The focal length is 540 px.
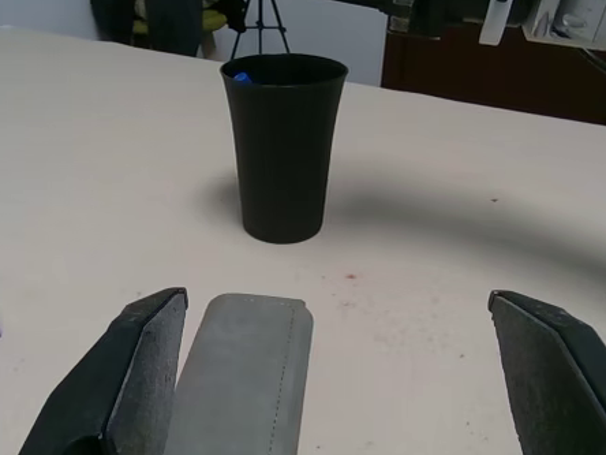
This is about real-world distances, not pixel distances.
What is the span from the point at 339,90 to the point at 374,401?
0.613 feet

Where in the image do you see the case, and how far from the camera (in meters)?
[240,421], 0.216 meters

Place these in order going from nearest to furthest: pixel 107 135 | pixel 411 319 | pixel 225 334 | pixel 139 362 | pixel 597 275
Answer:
pixel 139 362
pixel 225 334
pixel 411 319
pixel 597 275
pixel 107 135

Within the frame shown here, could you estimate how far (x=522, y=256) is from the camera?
37.2 centimetres

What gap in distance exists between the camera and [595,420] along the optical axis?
78 mm

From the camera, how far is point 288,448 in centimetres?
21.8

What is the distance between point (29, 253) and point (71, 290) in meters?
0.06

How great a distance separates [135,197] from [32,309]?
0.15 metres

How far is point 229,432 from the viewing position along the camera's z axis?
212 mm

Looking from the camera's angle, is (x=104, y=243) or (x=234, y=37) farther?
(x=234, y=37)

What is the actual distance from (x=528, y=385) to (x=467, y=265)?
268mm

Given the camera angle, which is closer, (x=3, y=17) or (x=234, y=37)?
(x=3, y=17)

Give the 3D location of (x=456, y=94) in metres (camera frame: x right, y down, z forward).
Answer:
(0.630, -0.544, 2.241)

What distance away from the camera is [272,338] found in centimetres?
25.9

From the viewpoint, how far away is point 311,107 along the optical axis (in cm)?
32.5

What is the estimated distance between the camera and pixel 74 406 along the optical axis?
0.247 ft

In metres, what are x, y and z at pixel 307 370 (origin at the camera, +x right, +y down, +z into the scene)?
(0.002, 0.074, 0.275)

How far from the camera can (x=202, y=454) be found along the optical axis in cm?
20.3
